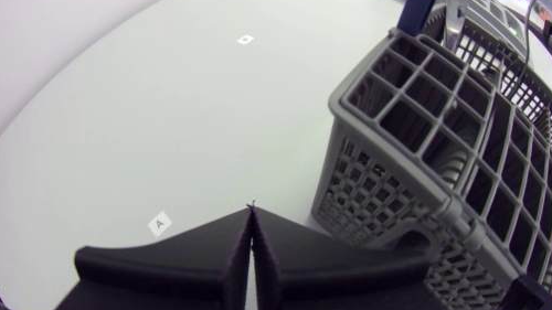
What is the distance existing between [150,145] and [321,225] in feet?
0.55

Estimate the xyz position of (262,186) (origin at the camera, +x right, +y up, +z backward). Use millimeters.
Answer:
(-10, -25, -193)

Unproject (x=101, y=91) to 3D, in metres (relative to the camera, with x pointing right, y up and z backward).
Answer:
(-0.227, 0.083, -0.261)

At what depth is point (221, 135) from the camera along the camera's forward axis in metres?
0.22

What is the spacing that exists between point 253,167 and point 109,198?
13.5 centimetres

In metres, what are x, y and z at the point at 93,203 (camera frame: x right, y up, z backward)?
(-0.169, -0.048, -0.185)

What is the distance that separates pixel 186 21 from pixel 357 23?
255mm

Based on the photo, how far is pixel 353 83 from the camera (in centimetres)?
9.3

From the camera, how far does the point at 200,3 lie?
0.36m

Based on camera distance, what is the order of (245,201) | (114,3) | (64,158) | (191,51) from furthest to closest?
1. (114,3)
2. (191,51)
3. (64,158)
4. (245,201)

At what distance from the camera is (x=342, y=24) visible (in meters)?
0.30

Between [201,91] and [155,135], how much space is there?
0.07 meters

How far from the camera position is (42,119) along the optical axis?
24.7 cm

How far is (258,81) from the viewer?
0.821 feet

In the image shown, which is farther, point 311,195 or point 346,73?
point 346,73

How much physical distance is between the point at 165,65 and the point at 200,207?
19.3 cm

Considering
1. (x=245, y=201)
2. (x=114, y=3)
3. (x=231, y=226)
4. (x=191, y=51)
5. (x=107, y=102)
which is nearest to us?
(x=231, y=226)

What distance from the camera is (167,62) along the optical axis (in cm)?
27.7

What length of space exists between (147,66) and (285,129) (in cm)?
20.3

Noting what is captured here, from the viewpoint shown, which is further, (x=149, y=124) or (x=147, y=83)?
(x=147, y=83)

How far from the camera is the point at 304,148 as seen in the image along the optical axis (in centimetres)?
20.9

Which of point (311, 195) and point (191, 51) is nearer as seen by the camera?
point (311, 195)

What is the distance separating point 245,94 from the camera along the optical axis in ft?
0.79
